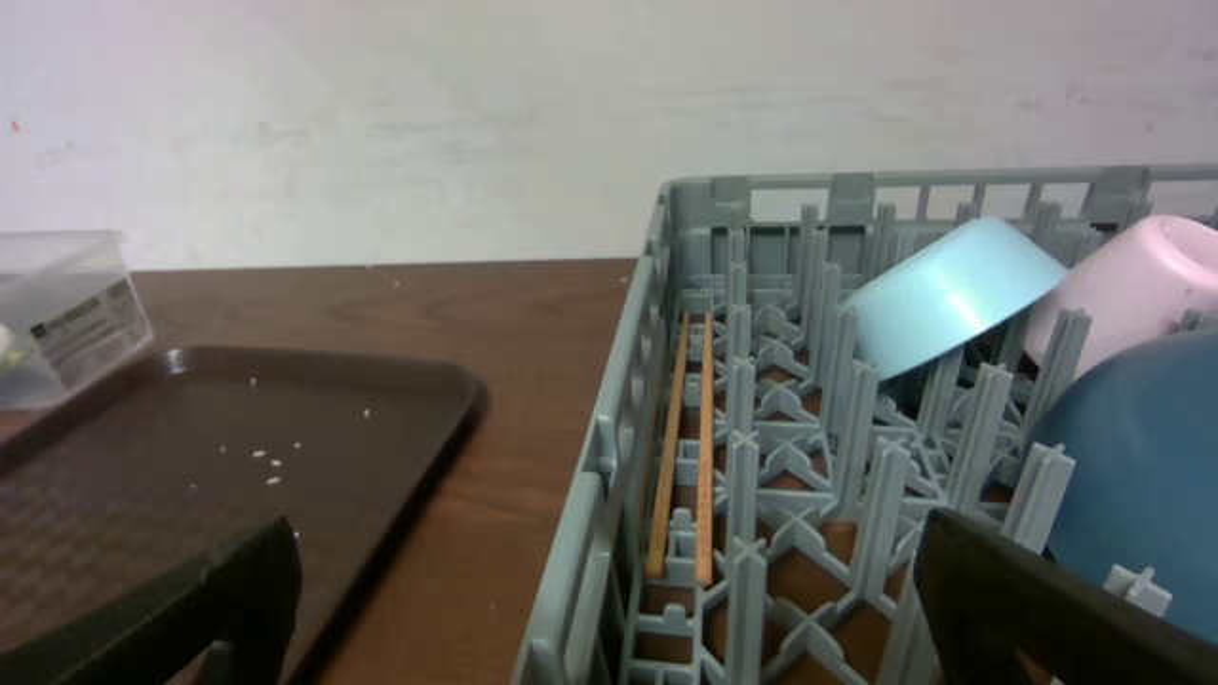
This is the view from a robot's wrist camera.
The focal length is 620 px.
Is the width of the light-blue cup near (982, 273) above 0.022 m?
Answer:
yes
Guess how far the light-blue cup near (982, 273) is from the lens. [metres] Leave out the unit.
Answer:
0.305
